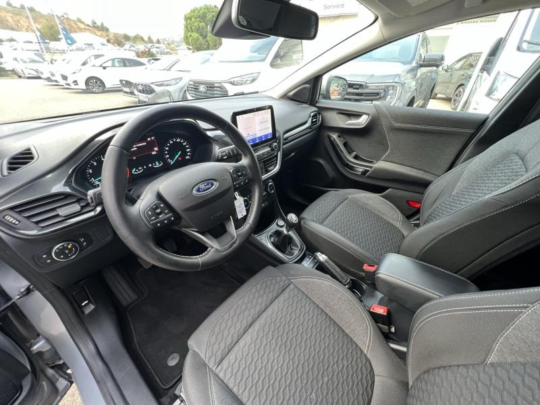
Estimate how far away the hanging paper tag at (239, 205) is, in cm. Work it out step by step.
Opposite edges: (237, 192), (241, 218)
True size ~ 10.5 cm
Size in pixels = sqrt((241 - 237)**2 + (218 - 192)**2) = 26 px
Focal length ~ 280 px
Depth = focal length * true size / size in pixels = 280 * 10.5 / 26 = 113.1 cm
